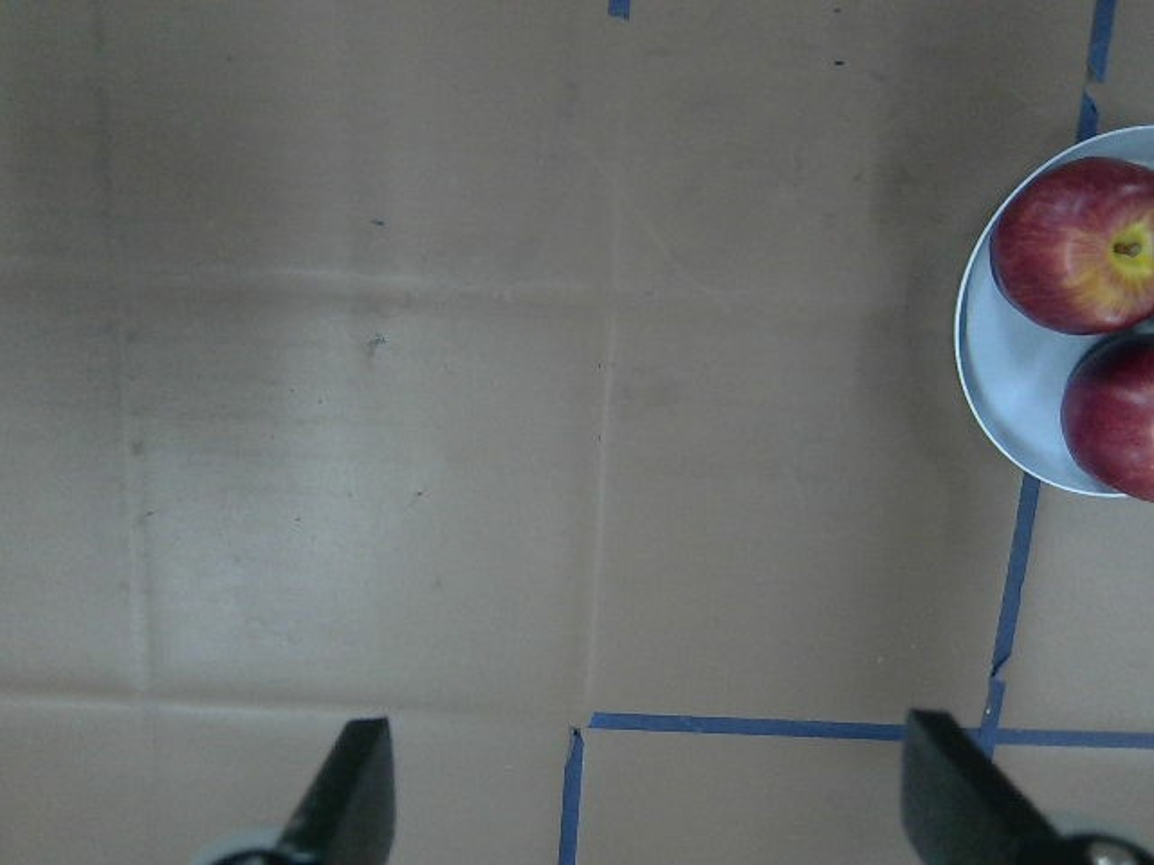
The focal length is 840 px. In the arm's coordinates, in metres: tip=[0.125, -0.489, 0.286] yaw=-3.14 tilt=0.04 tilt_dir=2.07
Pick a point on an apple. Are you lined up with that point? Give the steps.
Apple: at (1071, 244)
Where the gripper would land: (598, 471)
Error right in the picture ≈ 0.202 m
Error up in the picture ≈ 0.107 m
Picture right, in the arm's axes = (cos(yaw), sin(yaw)) = (cos(-3.14), sin(-3.14)) = (-1.000, -0.002)
Picture up, in the arm's axes = (-sin(yaw), cos(yaw)) = (0.002, -1.000)
Move = error right × picture right + error up × picture up = 0.202 × (-1.000, -0.002) + 0.107 × (0.002, -1.000) = (-0.202, -0.107) m
Target = tip + move = (0.125, -0.489) + (-0.202, -0.107) = (-0.077, -0.596) m
Distance to move = √((-0.202)² + (-0.107)²) = 0.229 m
Lined up (within 0.02 m)? 0.229 ≥ 0.02, so no
